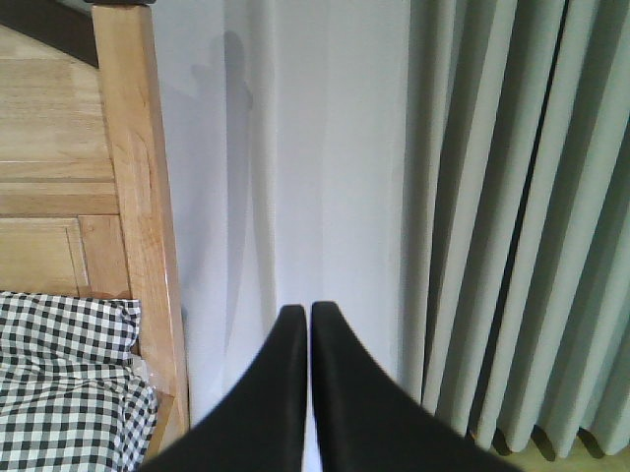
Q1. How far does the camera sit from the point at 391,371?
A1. 0.942 meters.

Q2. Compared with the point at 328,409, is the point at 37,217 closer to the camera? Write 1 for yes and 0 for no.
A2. 0

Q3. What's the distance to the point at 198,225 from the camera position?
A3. 0.874 meters.

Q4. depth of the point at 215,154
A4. 0.847 meters.

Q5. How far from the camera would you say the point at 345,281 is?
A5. 0.887 meters.

